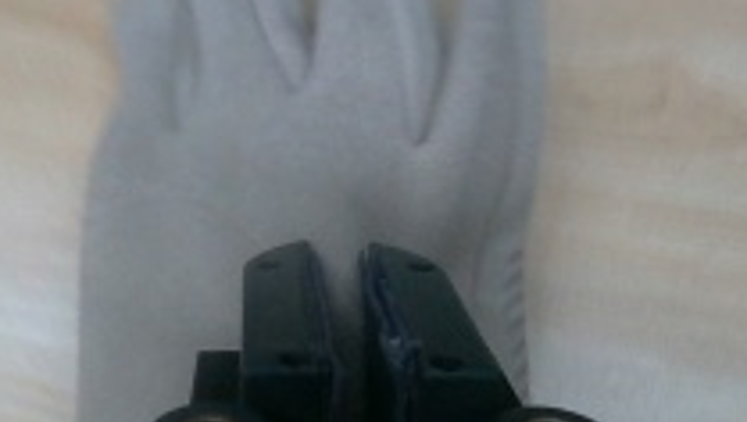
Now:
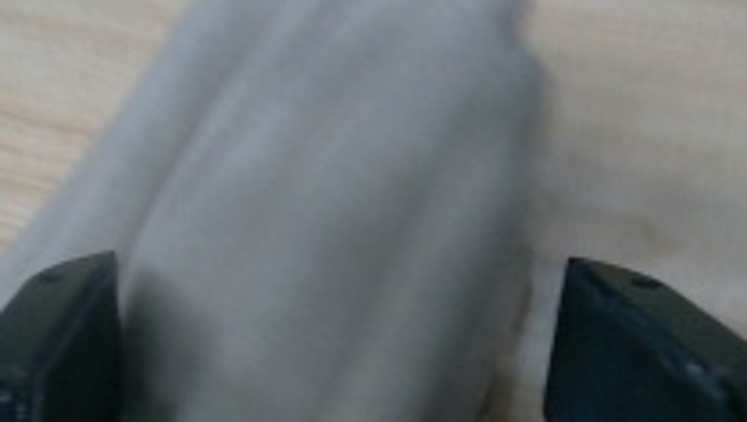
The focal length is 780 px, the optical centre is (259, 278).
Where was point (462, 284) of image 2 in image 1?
out of view
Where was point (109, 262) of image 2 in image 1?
on the gripper
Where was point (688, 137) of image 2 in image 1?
out of view
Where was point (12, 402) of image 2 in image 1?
on the gripper
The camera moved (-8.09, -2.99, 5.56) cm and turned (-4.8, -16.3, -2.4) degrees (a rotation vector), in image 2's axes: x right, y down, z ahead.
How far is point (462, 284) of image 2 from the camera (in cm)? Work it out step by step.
Match in image 1: out of view, so can't triangulate
Depth ~ 10.5 cm
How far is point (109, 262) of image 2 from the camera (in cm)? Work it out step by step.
Match in image 1: it moves with the camera, so can't triangulate
Depth ~ 10.1 cm
